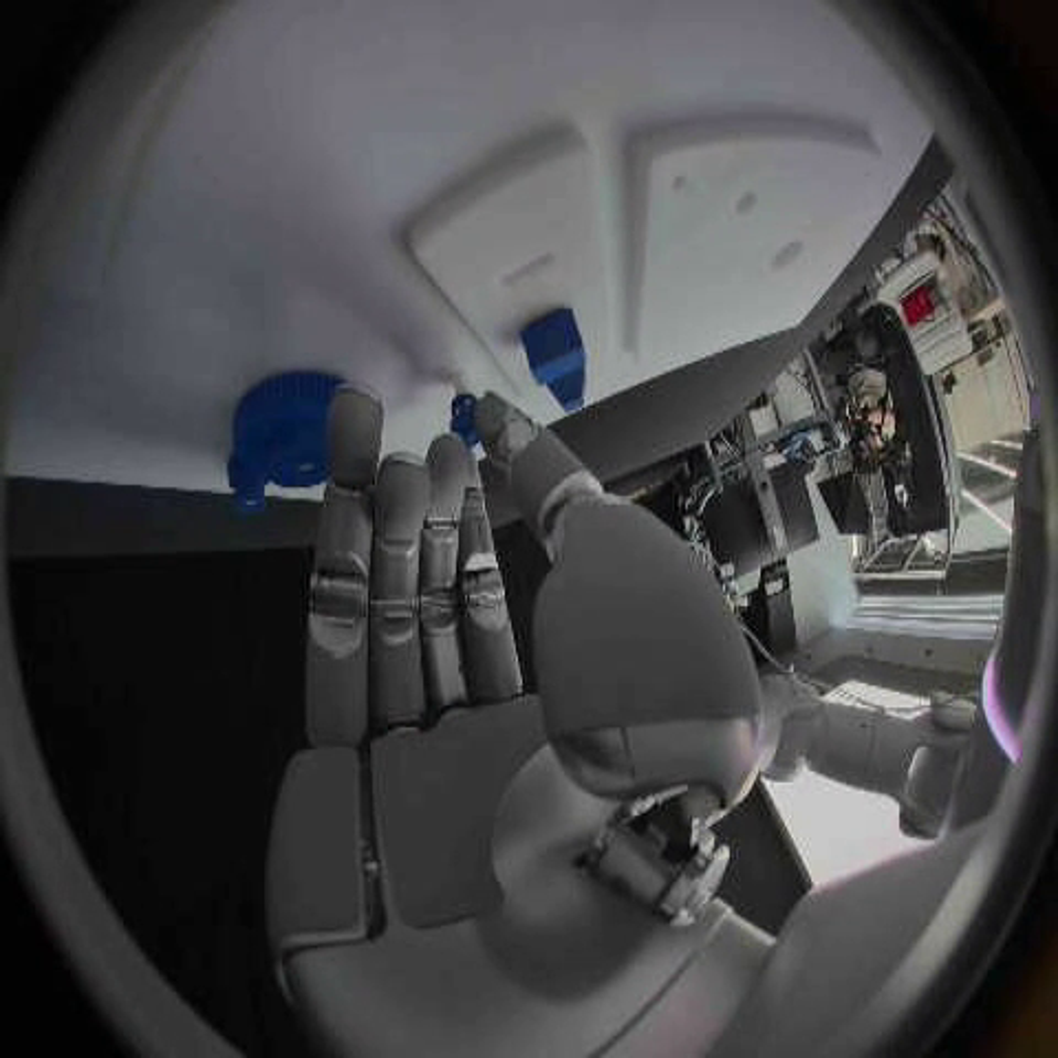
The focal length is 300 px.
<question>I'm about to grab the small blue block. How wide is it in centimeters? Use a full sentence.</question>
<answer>The physical width of the small blue block comes out to 2 centimeters.</answer>
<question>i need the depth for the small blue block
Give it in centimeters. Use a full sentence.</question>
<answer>Looking through the camera, the small blue block is about 10 centimeters away.</answer>
